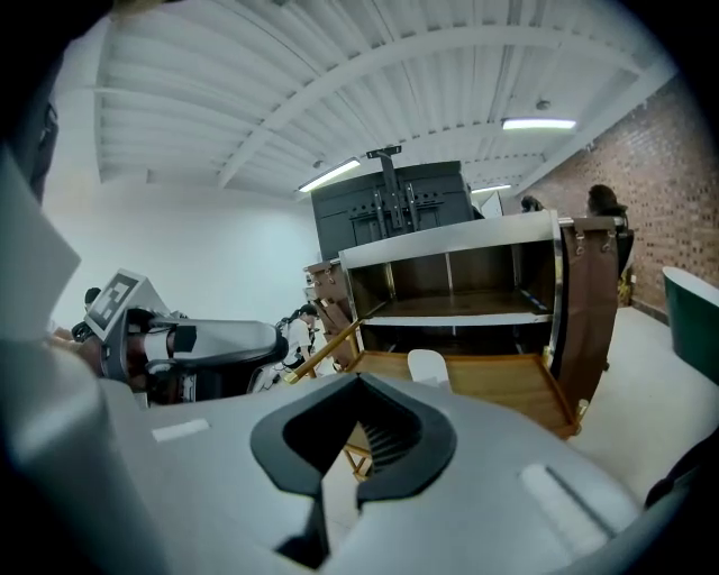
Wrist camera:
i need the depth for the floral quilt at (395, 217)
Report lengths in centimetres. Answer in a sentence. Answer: I can't spot any floral quilt.
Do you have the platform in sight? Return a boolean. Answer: True
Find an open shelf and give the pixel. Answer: (449, 306)
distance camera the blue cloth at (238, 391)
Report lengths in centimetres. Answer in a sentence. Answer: This image doesn't seem to have a blue cloth in it.
